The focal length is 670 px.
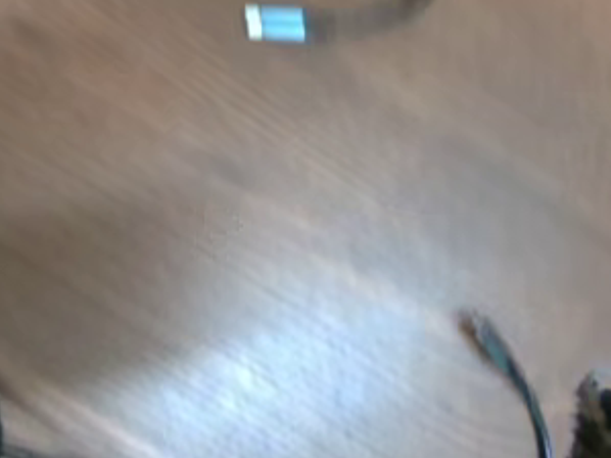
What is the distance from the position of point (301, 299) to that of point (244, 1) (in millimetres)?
148

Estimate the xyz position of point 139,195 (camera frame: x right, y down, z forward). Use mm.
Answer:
(-76, -16, 302)

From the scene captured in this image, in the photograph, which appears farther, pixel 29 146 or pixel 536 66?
pixel 536 66

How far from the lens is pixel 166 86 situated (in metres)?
0.308

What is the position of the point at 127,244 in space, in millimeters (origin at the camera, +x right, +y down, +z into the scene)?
(-80, 7, 299)

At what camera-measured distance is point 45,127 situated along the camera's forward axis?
0.959 ft

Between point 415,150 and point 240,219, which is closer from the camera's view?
point 240,219

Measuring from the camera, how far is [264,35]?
323mm

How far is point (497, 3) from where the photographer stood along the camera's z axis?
361 mm

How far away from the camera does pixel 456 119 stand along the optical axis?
34.9 cm

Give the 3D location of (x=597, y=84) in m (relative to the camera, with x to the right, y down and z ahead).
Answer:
(0.166, -0.082, 0.375)

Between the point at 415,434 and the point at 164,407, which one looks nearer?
the point at 164,407

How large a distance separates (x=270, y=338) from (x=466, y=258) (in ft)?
0.360

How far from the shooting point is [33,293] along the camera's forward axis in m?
0.287

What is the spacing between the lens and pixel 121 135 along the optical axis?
301mm

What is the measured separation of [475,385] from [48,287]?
0.210 m

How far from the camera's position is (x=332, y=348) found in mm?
322

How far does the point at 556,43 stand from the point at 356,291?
0.601 feet

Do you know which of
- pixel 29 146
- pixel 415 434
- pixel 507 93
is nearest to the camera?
pixel 29 146

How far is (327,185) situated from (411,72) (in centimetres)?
7.6

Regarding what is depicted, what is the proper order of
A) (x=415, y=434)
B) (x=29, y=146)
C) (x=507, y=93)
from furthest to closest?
(x=507, y=93)
(x=415, y=434)
(x=29, y=146)

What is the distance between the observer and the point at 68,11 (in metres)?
0.298

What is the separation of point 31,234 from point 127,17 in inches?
4.29
